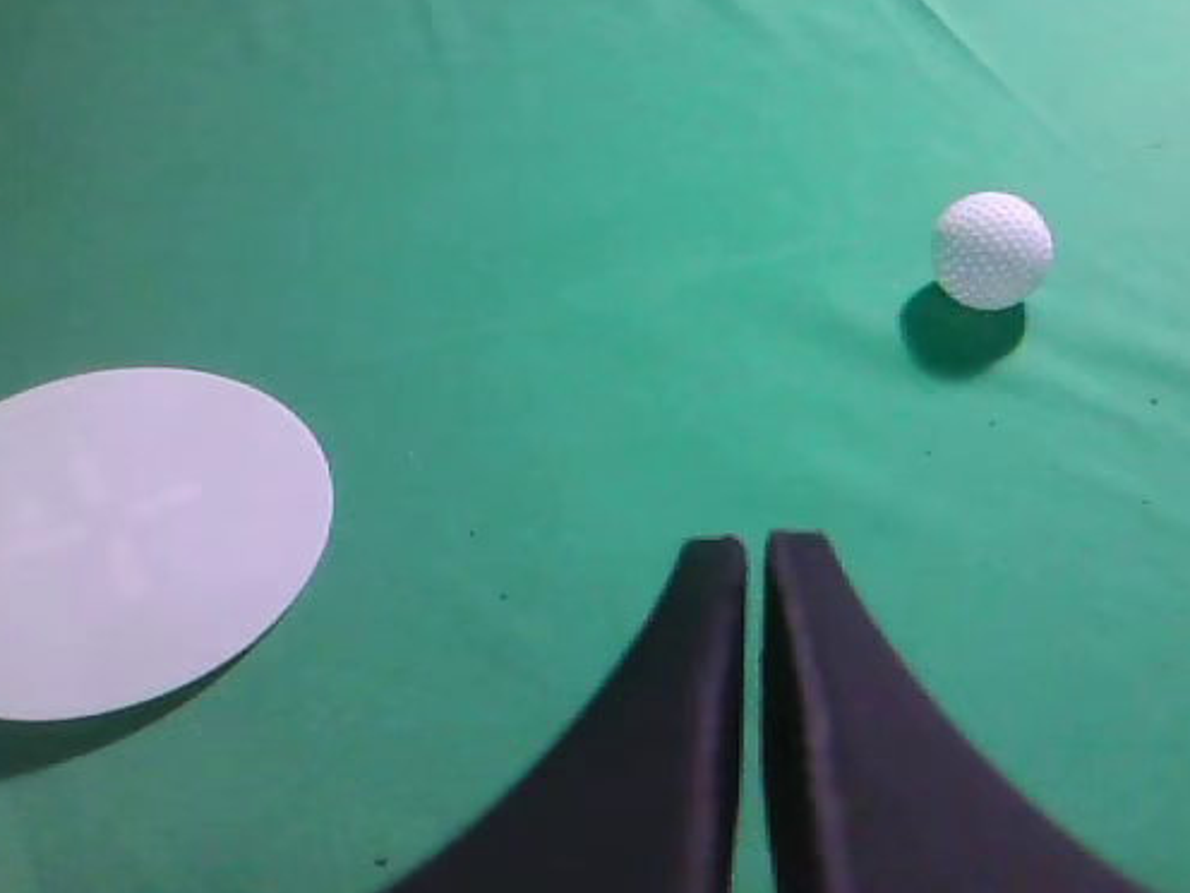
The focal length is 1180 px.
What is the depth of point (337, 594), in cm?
32.5
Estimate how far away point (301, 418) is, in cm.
37.0
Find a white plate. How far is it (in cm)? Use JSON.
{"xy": [149, 500], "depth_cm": 33.9}
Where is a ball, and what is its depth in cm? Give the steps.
Location: (992, 234)
Edges: (936, 250), (1052, 250)
Apparent size = 1052 - 936 = 116 px
Actual size ≈ 3.7 cm
Distance from the camera = focal length · actual size / apparent size = 1180 · 3.7 / 116 = 37.6 cm
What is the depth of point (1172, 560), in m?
0.331
